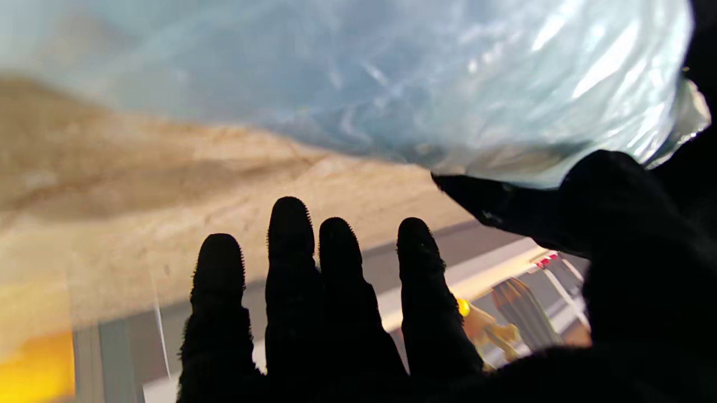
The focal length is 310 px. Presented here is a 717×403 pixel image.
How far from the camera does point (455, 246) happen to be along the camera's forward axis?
68.7 centimetres

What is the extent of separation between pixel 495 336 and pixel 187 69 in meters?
0.654

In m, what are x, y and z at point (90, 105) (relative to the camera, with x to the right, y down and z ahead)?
(-0.093, -0.033, 0.105)

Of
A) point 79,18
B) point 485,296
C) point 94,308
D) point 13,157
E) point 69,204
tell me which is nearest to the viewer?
point 79,18

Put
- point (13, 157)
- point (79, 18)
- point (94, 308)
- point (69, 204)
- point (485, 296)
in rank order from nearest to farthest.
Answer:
point (79, 18) < point (13, 157) < point (69, 204) < point (94, 308) < point (485, 296)

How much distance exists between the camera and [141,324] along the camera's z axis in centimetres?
34.2

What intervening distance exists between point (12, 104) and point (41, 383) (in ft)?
1.094

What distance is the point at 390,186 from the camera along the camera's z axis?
28.8cm

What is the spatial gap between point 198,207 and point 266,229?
78mm

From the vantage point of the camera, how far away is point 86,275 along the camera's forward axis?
0.679ft

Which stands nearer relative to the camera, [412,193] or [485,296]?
[412,193]

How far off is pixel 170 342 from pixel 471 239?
62.5 centimetres

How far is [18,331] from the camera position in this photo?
244 millimetres

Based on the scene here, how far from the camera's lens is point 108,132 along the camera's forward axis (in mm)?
117

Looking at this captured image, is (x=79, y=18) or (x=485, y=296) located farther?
(x=485, y=296)

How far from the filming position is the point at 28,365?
0.933ft

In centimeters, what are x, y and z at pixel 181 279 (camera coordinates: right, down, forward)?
(-16.5, 7.4, 28.6)

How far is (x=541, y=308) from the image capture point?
2.350 feet

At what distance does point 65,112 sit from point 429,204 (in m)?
0.362

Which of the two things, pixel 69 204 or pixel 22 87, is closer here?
pixel 22 87

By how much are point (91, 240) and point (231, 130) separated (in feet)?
0.380

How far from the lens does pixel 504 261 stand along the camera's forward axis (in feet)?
2.438

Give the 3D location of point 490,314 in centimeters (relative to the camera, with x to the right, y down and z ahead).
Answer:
(26.9, 23.1, 61.8)
